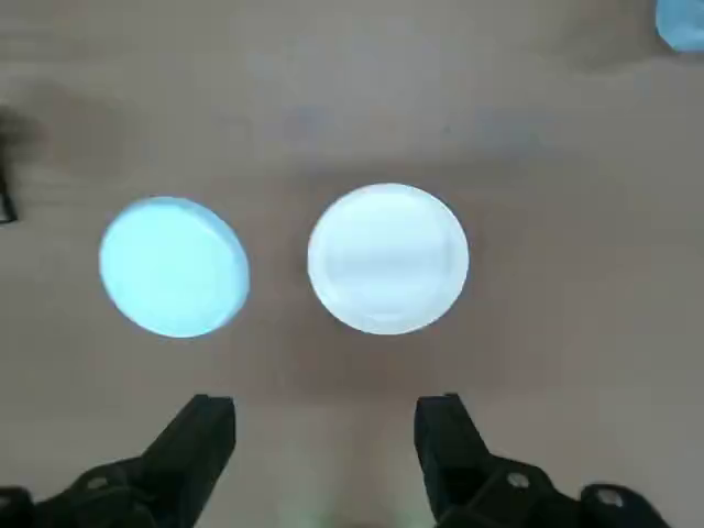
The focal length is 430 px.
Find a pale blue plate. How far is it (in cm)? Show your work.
Position in the image: (175, 266)
Edges: (99, 266), (249, 266)
Size in the image = 249 − 99 = 150 px
Actual size ≈ 17.8 cm
Distance from the camera = focal length × actual size ÷ size in the image = 430 × 17.8 ÷ 150 = 51.0 cm
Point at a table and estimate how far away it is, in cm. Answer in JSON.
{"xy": [330, 461], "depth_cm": 62.1}
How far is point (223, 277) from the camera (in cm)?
50.5
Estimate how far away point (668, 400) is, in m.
0.568
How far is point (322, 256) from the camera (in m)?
0.503
